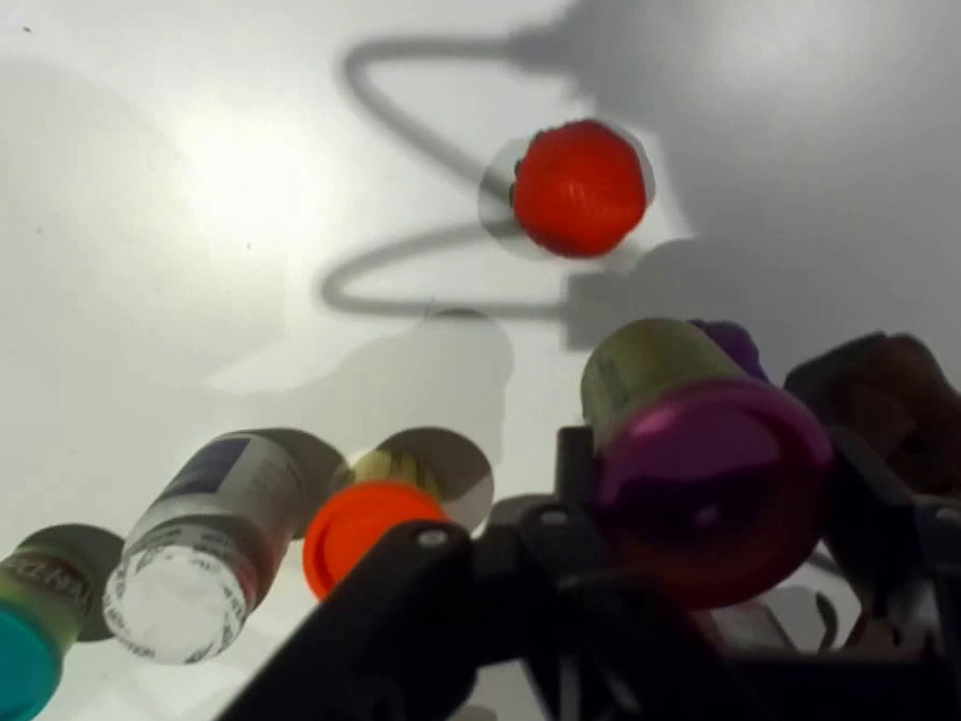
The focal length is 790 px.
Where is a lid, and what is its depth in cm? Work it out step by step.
Position in the image: (716, 491)
Edges: (665, 395), (776, 583)
Size in the image = √((776 - 665)² + (583 - 395)²) = 218 px
Actual size ≈ 4.3 cm
Depth = focal length · actual size / size in the image = 790 · 4.3 / 218 = 15.6 cm
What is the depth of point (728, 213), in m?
0.30
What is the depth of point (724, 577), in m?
0.15
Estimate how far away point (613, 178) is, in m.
0.26
